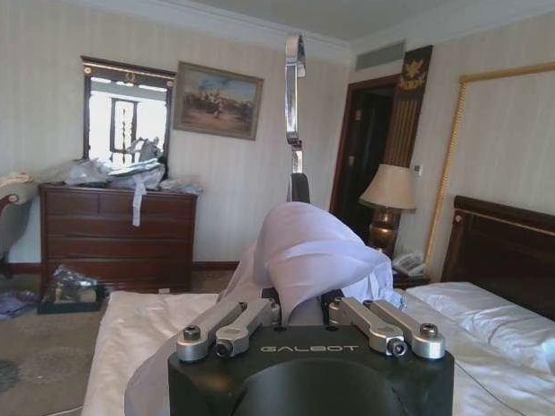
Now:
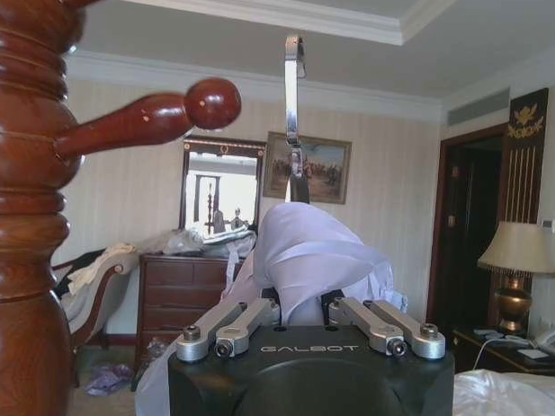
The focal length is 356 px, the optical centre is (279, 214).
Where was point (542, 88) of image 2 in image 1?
[429, 45]
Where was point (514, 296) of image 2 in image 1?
[383, 228]
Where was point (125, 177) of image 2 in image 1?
[16, 99]
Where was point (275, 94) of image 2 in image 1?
[186, 20]
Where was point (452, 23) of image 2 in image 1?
out of view
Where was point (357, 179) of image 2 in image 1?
[268, 116]
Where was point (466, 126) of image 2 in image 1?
[369, 72]
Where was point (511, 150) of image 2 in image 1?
[399, 100]
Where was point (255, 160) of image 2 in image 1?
[163, 90]
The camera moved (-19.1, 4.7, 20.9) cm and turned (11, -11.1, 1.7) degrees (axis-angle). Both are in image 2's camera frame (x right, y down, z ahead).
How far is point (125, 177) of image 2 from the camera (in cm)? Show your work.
Match in image 1: (16, 99)
Lens distortion: small
Without the rotation = (16, 99) rotated by (-11, 11.1, -1.7) degrees = (116, 185)
Parallax in x = 116 - 125 = -9 px, too small to triangulate
Depth by eye: about 313.3 cm
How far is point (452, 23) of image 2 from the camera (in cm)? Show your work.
Match in image 1: out of view, so can't triangulate
Depth by eye: about 217.0 cm
